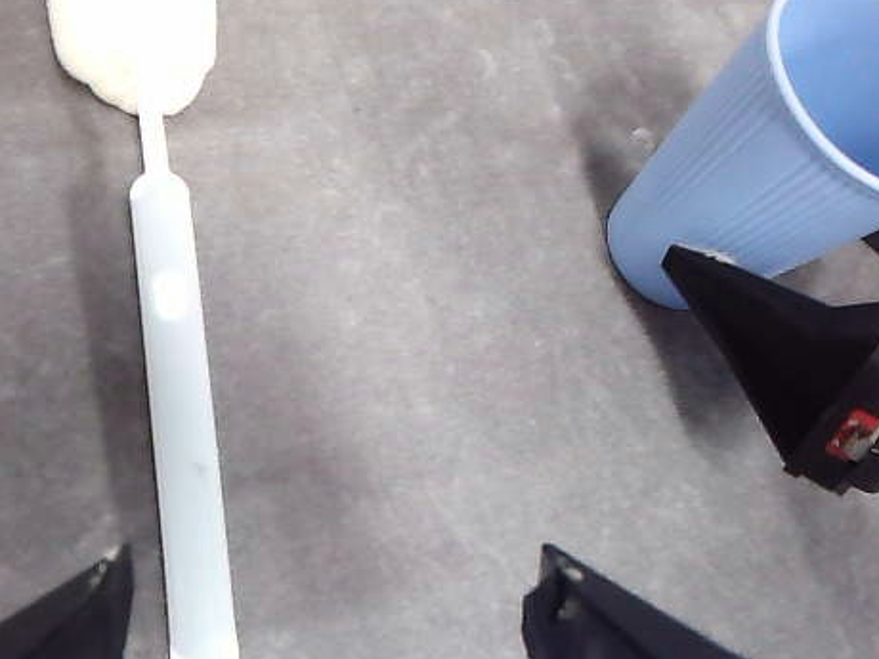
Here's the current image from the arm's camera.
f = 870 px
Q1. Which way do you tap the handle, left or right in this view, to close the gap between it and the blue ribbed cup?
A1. Right.

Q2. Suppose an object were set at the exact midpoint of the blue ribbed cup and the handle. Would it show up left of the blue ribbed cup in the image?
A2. Yes.

